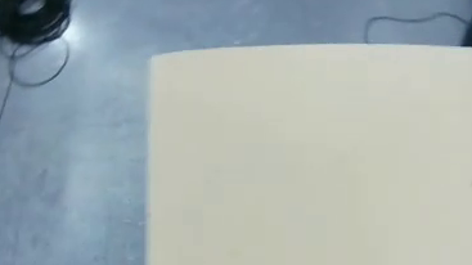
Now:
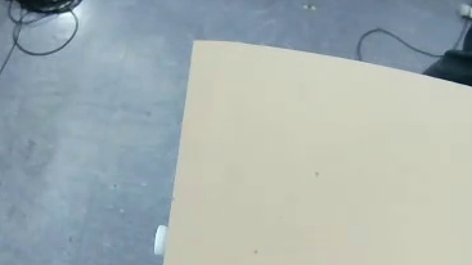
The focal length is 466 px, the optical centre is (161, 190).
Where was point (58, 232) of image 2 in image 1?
[82, 253]
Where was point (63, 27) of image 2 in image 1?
[55, 54]
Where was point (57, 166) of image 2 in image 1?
[71, 190]
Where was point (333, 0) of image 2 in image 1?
out of view
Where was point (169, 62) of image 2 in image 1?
hidden
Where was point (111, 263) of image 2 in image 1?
out of view
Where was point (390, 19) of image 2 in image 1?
out of view
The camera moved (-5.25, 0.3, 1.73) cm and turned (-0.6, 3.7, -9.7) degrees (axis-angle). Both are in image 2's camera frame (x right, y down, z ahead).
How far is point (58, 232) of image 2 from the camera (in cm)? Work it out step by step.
Same point in image 1: (82, 253)
Lens distortion: small
With the camera's turn undone = (82, 253) rotated by (0.6, -3.7, 9.7) degrees = (42, 232)
Disparity in x = 42 - 58 = -16 px
Pixels from centre = 42 - 161 = -119 px
Depth = (focal length × move right - pixels from centre × move ahead) / disparity = (466 × (-5.25) - (-119) × 1.73) / (-16) = (-2446.5 - (-205.87)) / (-16) = -2240.63 / (-16) = 140.0 cm
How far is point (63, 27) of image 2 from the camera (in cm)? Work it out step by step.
Same point in image 1: (55, 54)
Lens distortion: too large to triangulate
Depth ≈ 170.7 cm
